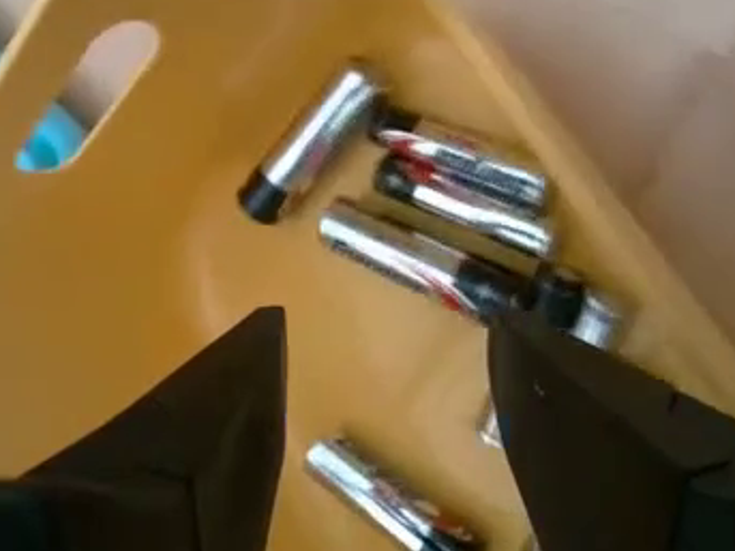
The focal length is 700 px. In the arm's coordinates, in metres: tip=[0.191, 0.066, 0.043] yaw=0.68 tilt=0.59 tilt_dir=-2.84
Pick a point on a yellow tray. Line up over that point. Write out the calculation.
Yellow tray: at (129, 260)
Where the gripper would land: (507, 276)
Error right in the image ≈ -0.105 m
Error up in the image ≈ -0.004 m
Image right, in the arm's axes = (cos(yaw), sin(yaw)) = (cos(0.68), sin(0.68)) = (0.778, 0.629)
Image up, in the arm's axes = (-sin(yaw), cos(yaw)) = (-0.629, 0.778)
Move = error right × image right + error up × image up = -0.105 × (0.778, 0.629) + (-0.004) × (-0.629, 0.778) = (-0.079, -0.069) m
New position = tip + move = (0.191, 0.066) + (-0.079, -0.069) = (0.112, -0.003) m
Distance to move = √((-0.079)² + (-0.069)²) = 0.105 m
Lined up already (within 0.02 m)? 0.105 ≥ 0.02, so no
